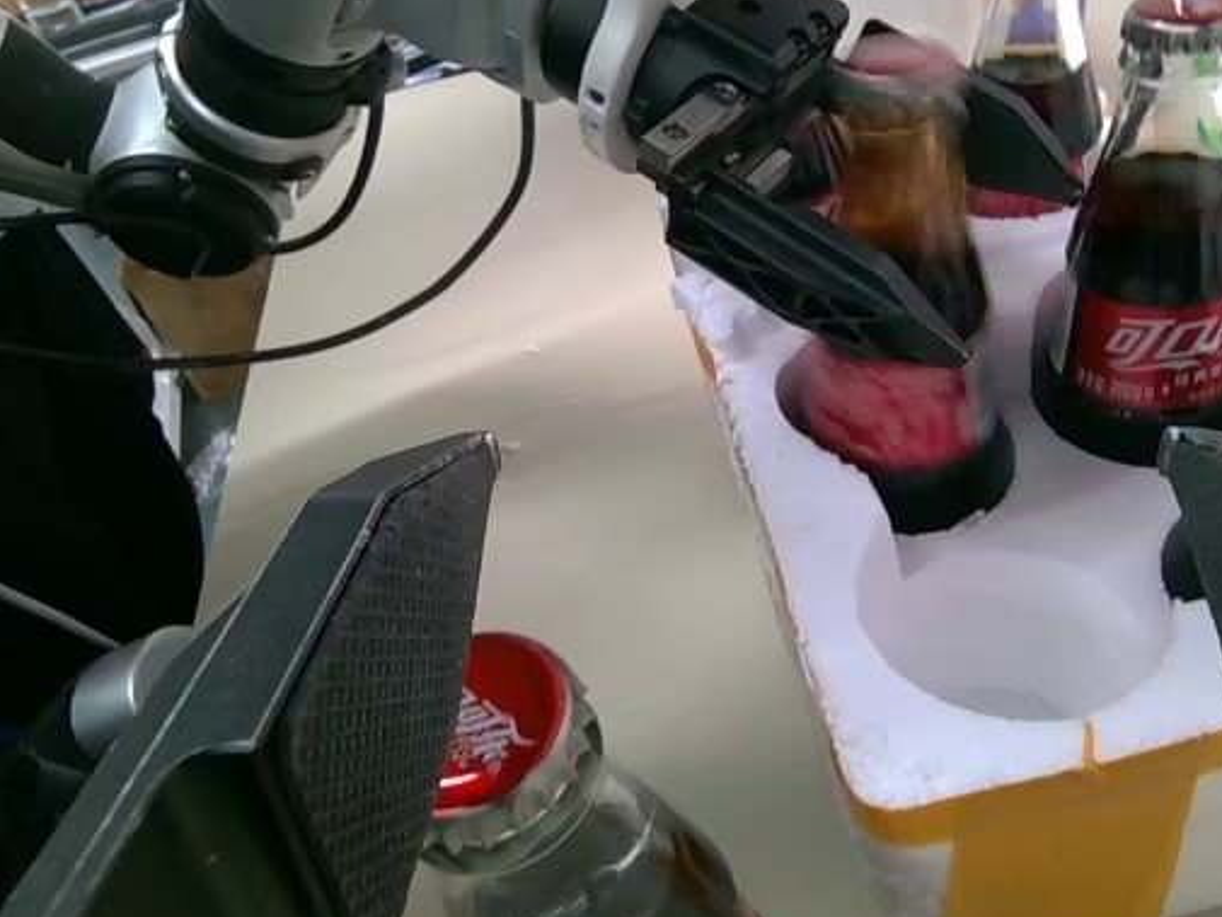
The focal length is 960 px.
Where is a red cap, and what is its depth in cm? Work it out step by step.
Position in the image: (514, 714)
Edges: (493, 801), (530, 641)
Size in the image = sqrt((530 - 493)^2 + (801 - 641)^2) = 164 px
Actual size: about 2.2 cm
Distance from the camera = focal length * actual size / size in the image = 960 * 2.2 / 164 = 12.9 cm
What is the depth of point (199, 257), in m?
0.337
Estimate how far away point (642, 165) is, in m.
0.219
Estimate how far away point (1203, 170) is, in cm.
22.8
